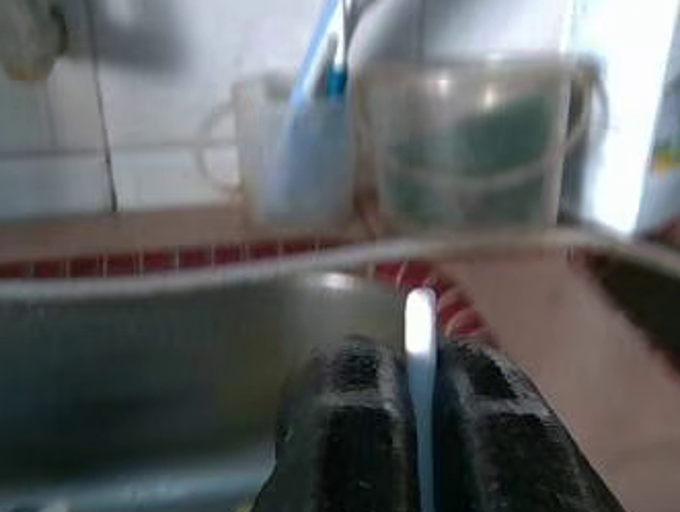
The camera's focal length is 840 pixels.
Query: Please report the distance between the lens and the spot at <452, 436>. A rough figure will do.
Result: 0.08 meters
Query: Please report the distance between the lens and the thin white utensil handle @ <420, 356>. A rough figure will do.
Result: 0.09 meters
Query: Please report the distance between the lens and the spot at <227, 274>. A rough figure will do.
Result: 0.45 meters
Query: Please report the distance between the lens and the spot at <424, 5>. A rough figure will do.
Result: 0.50 meters
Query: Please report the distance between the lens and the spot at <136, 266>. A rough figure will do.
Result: 0.45 meters
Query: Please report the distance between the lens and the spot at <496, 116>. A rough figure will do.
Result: 0.42 meters
